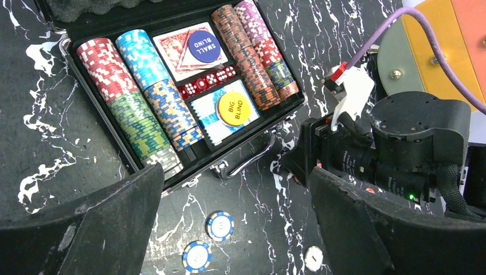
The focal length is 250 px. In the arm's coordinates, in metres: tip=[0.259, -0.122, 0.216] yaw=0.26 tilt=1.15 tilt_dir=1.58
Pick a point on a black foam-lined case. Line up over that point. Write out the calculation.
Black foam-lined case: at (88, 19)
Where the gripper would land: (160, 180)
Gap right in the picture ≈ -0.100 m
Gap up in the picture ≈ 0.172 m
Picture right, in the arm's axes = (cos(yaw), sin(yaw)) = (cos(0.26), sin(0.26)) = (0.966, 0.257)
Picture up, in the arm's axes = (-sin(yaw), cos(yaw)) = (-0.257, 0.966)
Move = gap right × picture right + gap up × picture up = -0.100 × (0.966, 0.257) + 0.172 × (-0.257, 0.966) = (-0.141, 0.140) m
New position = tip + move = (0.259, -0.122) + (-0.141, 0.140) = (0.118, 0.018) m
Length of the move = √((-0.141)² + 0.140²) = 0.199 m
Lined up before the move (within 0.02 m)? 0.199 ≥ 0.02, so no
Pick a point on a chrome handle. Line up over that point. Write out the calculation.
Chrome handle: at (220, 167)
Where the gripper would land: (160, 180)
Gap right in the picture ≈ 0.070 m
Gap up in the picture ≈ 0.018 m
Picture right, in the arm's axes = (cos(yaw), sin(yaw)) = (cos(0.26), sin(0.26)) = (0.966, 0.257)
Picture up, in the arm's axes = (-sin(yaw), cos(yaw)) = (-0.257, 0.966)
Move = gap right × picture right + gap up × picture up = 0.070 × (0.966, 0.257) + 0.018 × (-0.257, 0.966) = (0.063, 0.035) m
New position = tip + move = (0.259, -0.122) + (0.063, 0.035) = (0.322, -0.087) m
Length of the move = √(0.063² + 0.035²) = 0.072 m
Lined up before the move (within 0.02 m)? 0.072 ≥ 0.02, so no
